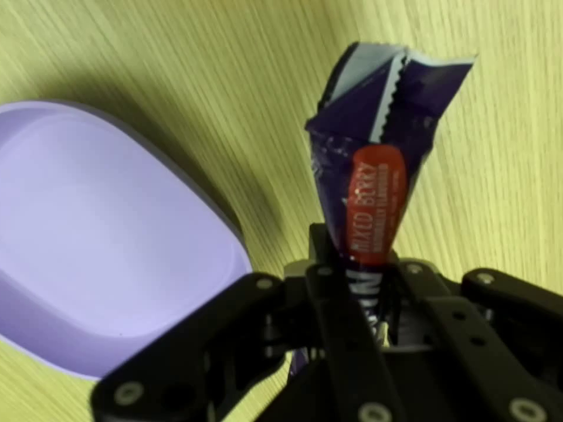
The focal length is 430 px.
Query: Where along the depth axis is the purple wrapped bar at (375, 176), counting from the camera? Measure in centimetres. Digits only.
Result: 12.0
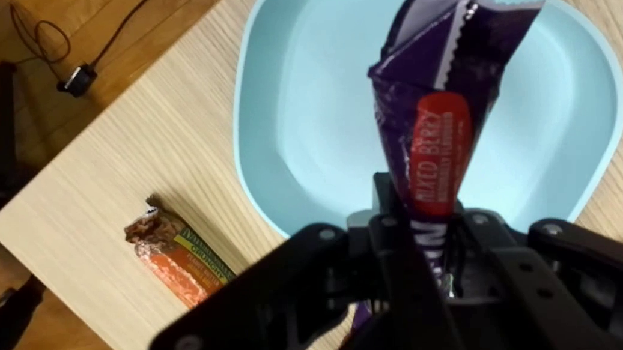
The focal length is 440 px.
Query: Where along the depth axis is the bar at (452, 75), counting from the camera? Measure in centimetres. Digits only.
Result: 11.1
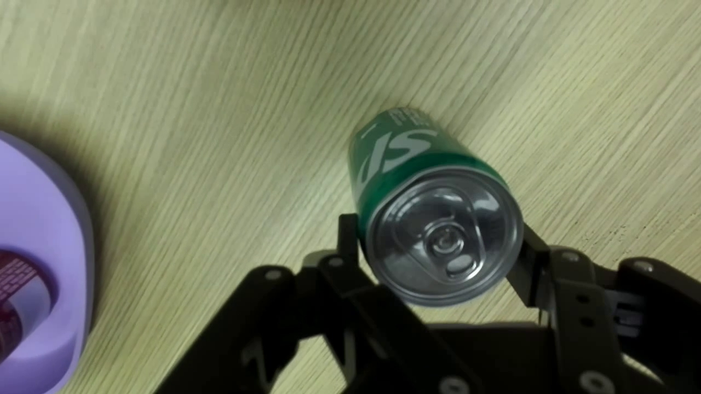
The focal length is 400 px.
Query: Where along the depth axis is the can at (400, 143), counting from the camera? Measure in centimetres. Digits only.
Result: 16.4
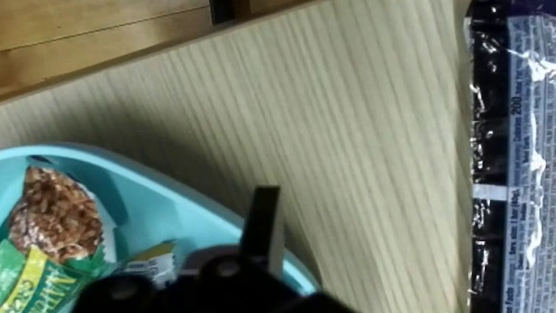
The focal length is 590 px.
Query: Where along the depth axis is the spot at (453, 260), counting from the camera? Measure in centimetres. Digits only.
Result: 25.9
